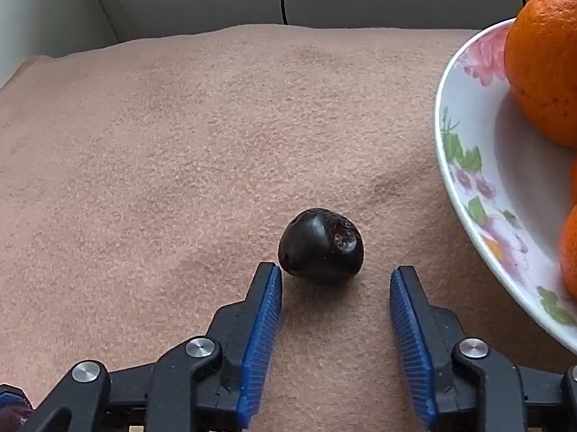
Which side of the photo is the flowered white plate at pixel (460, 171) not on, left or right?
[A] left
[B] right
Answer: A
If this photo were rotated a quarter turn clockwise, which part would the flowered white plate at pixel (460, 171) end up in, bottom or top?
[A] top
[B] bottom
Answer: B
